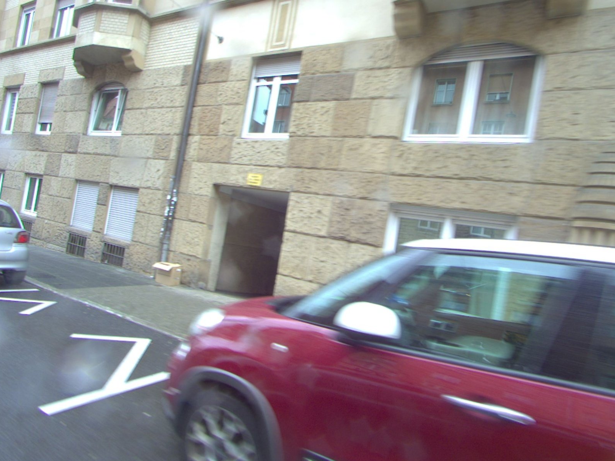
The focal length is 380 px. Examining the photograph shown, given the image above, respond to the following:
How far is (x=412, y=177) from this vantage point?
20.9 ft

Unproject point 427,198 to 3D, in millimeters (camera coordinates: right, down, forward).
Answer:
(1968, -504, 6207)

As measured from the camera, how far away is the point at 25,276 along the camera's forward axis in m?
7.11

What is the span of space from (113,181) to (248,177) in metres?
4.89

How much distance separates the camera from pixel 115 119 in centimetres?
1145

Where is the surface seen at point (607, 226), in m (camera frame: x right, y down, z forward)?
(3.81, -0.05, 4.78)

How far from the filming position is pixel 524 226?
17.9ft

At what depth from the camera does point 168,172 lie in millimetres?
9639

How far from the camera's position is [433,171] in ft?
20.4

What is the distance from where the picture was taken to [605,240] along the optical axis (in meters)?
4.81

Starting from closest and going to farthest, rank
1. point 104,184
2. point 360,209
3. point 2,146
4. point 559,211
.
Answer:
1. point 559,211
2. point 360,209
3. point 104,184
4. point 2,146

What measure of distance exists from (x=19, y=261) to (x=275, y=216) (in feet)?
21.8

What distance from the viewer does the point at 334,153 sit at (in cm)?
717

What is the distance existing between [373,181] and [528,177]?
2384 millimetres

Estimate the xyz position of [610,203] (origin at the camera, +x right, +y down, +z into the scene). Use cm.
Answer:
(388, -34, 482)

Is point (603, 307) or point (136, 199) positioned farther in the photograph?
point (136, 199)

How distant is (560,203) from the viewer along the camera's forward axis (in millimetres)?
5234

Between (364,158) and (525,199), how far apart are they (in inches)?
105

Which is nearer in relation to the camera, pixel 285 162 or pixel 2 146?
pixel 285 162

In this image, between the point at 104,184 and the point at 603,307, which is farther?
the point at 104,184

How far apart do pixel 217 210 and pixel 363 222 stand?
3.87m

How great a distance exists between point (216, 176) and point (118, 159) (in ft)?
12.5

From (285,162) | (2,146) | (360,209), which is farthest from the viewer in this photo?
(2,146)
